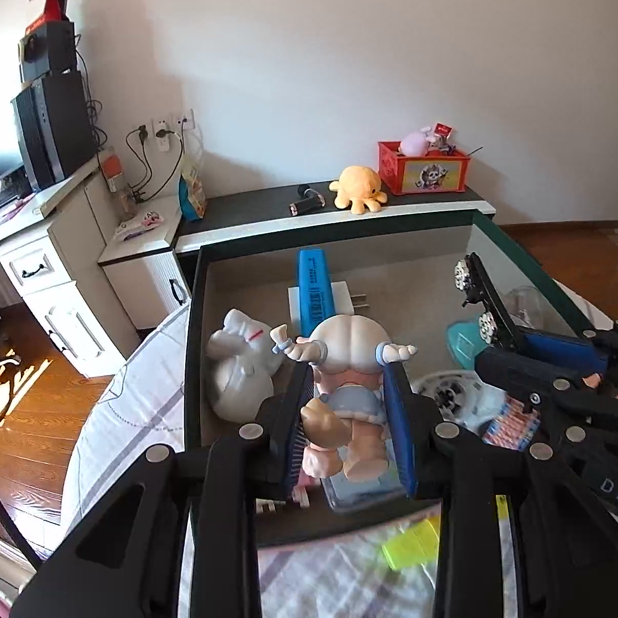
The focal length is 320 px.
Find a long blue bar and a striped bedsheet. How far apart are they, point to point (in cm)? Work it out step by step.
Long blue bar: pixel (314, 288), depth ≈ 23.2 cm
Striped bedsheet: pixel (122, 414), depth ≈ 18.7 cm
Gap in the image plane ≈ 18.1 cm
Depth gap = 23.2 - 18.7 = 4.5 cm
Total distance = √(gap in the image plane² + depth gap²) = √(18.1² + 4.5²) = 18.7 cm
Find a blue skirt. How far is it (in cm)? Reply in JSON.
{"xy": [345, 393], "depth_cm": 11.6}
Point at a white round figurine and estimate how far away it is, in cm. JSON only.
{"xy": [240, 368], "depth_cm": 17.6}
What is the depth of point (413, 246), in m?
0.318
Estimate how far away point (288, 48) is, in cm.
89.1
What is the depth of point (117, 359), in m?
0.926
